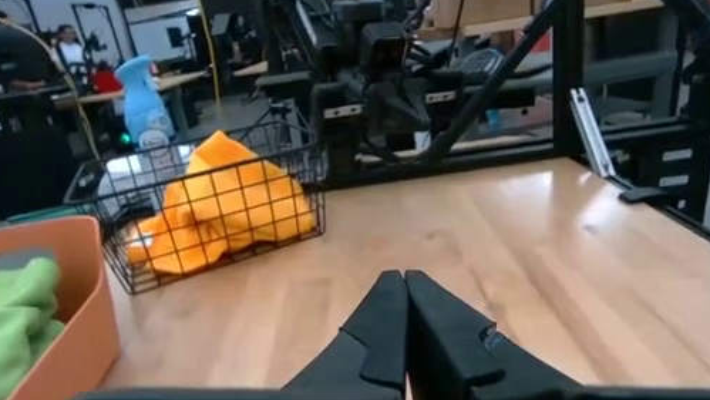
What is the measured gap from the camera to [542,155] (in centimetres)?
75.2

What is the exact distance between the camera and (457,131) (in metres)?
0.744

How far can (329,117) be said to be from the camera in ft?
1.742

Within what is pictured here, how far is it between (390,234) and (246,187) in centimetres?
18.6

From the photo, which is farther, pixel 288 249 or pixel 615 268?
pixel 288 249

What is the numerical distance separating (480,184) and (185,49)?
5.177m

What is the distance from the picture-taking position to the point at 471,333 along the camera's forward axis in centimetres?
7.1

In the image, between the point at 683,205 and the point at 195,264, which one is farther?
the point at 683,205

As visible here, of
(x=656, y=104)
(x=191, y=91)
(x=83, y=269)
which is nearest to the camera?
(x=83, y=269)

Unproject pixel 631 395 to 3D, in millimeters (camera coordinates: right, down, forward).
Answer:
(21, 15, 33)

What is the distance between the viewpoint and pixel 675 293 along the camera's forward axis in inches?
14.79

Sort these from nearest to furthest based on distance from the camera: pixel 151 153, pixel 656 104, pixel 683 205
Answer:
pixel 151 153 < pixel 683 205 < pixel 656 104

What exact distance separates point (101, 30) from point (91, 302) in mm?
5504

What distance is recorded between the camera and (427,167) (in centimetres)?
76.3

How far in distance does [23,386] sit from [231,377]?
5.55 inches

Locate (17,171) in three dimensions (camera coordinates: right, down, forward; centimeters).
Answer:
(-275.9, -23.2, 380.3)

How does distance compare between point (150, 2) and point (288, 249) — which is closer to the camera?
point (288, 249)

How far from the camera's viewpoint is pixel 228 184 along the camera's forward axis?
0.561m

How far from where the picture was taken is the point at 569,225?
0.523 metres

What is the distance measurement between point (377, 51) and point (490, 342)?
50.3cm

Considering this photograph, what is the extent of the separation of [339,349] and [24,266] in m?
0.471

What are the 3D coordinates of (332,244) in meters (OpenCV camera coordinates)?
(-0.028, 0.056, 0.578)

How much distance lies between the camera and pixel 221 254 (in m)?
0.564
